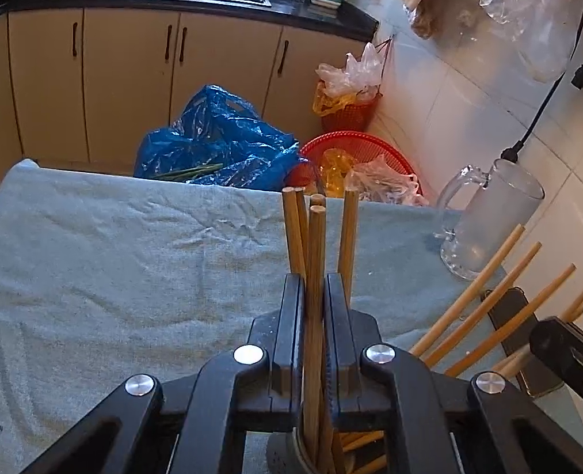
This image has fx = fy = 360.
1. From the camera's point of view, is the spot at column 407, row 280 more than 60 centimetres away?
No.
